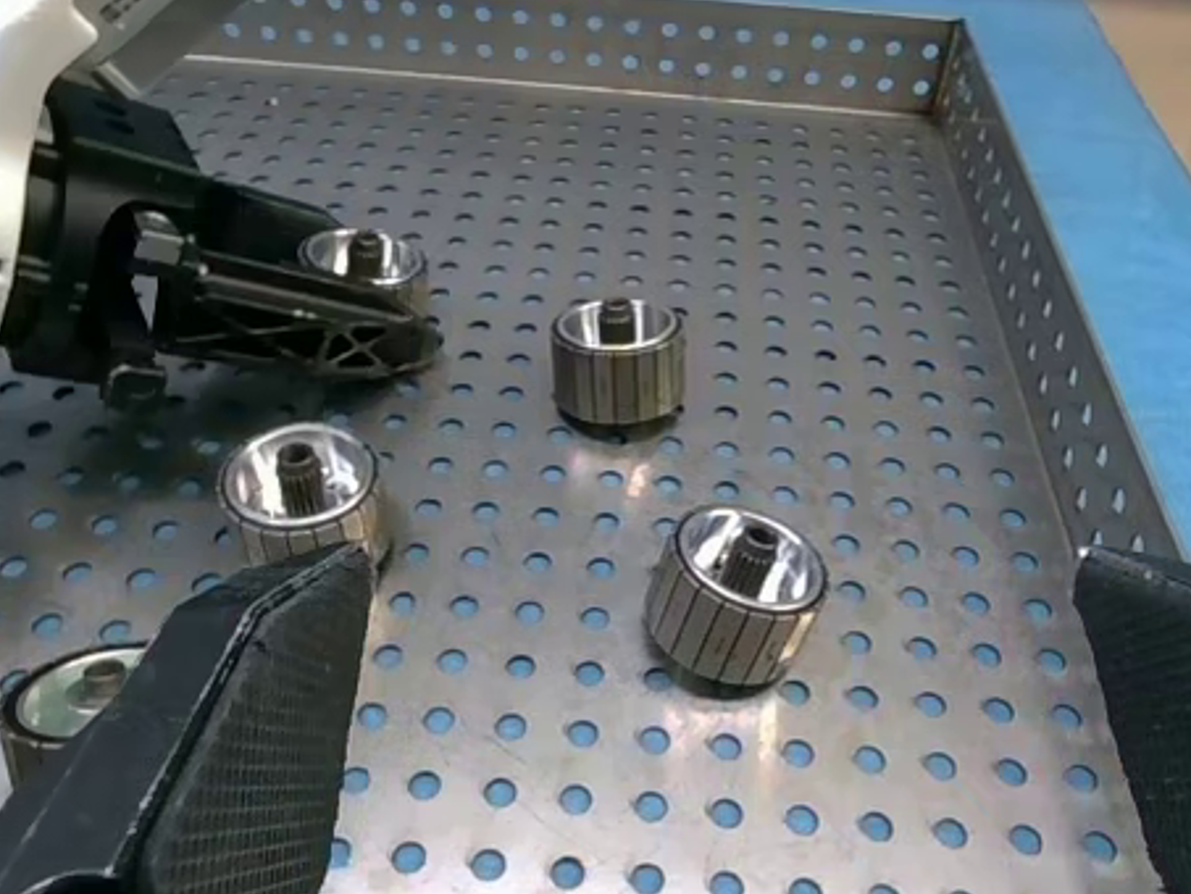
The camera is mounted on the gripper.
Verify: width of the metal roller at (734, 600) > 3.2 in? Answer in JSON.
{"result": false}

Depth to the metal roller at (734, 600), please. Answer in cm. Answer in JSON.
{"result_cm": 20.8}

